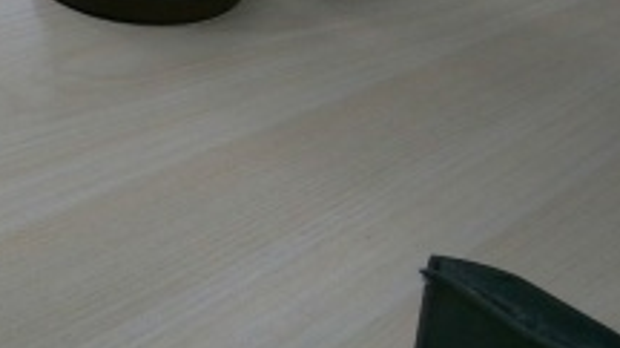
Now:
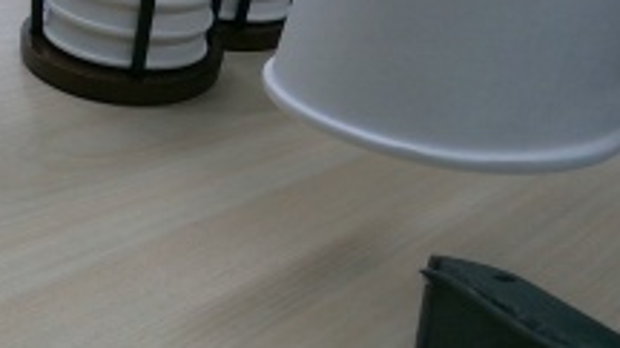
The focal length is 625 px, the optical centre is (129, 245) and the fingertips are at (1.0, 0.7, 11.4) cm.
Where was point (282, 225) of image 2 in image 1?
[312, 148]
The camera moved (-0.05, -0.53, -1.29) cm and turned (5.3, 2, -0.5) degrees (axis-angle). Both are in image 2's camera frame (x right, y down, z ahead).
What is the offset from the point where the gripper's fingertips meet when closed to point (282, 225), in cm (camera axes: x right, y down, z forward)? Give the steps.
Same point in image 1: (312, 148)
Lens distortion: small
Without the rotation = (312, 148) rotated by (-5.3, -2, 0.5) degrees = (287, 209)
Parallax in y = 209 - 225 = -16 px
Pixels from centre = 209 - 245 = -36 px
Depth = (focal length * move down - pixels from centre * move ahead) / parallax = (625 * (-0.53) - (-36) * (-1.29)) / (-16) = (-331.25 - 46.44) / (-16) = -377.69 / (-16) = 23.6 cm
Right of the camera = (x - centre x) * depth / focal length = (282 - 129) * 23.6 / 625 = 5.8 cm
Down from the camera = (y - centre y) * depth / focal length = (225 - 245) * 23.6 / 625 = -0.8 cm
Offset = (right, down, depth) - fingertips = (5.8, -0.8, 23.6) - (1.0, 0.7, 11.4) = (4.8, -1.5, 12.2) cm
Is that point where the fingertips would close? no
